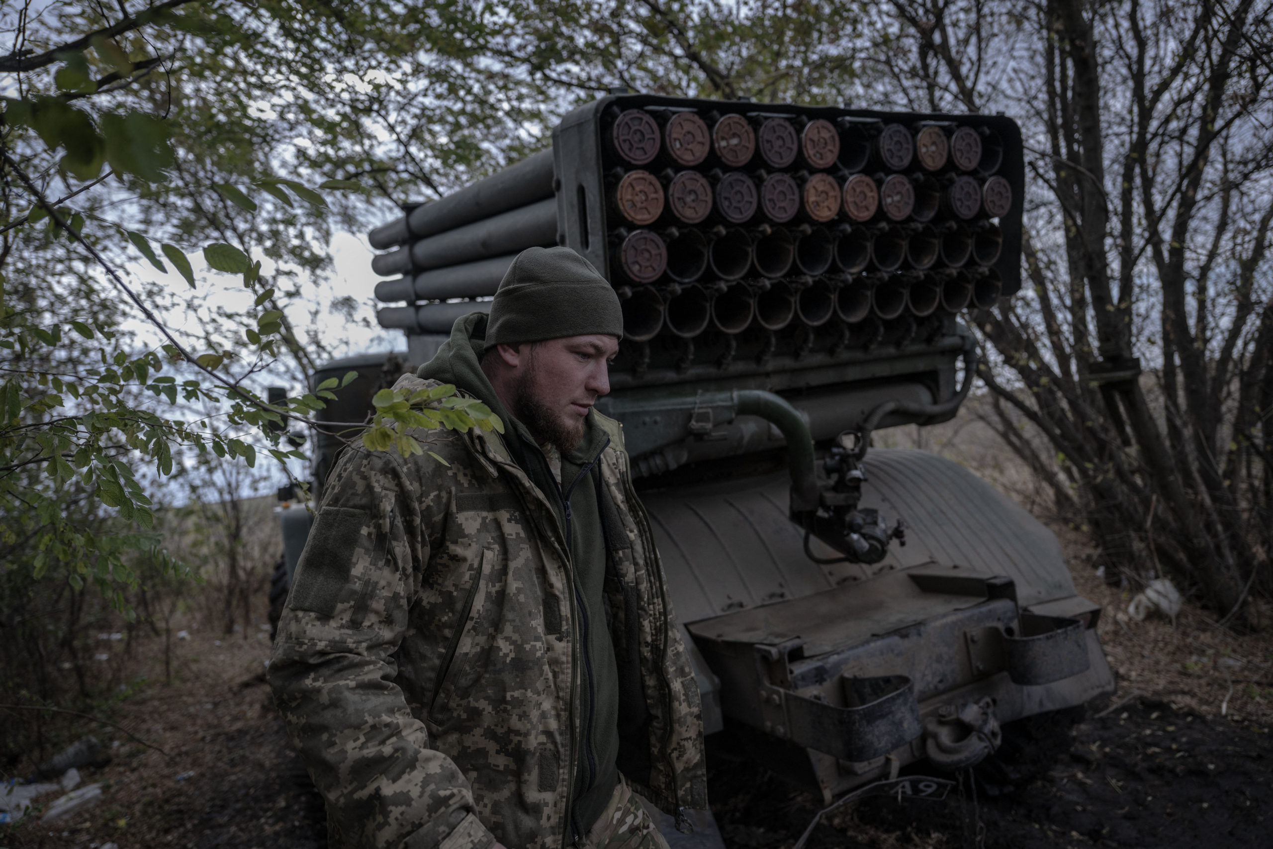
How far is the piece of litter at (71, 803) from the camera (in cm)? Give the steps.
Edge pixels: (41, 818), (101, 790)
Physical span ≈ 36.1 cm
Span in pixels = √((101 − 41)² + (818 − 790)²) = 66 px
Focal length ≈ 920 px
Distance = focal length × physical span ÷ span in pixels = 920 × 36.1 ÷ 66 = 503.2 cm
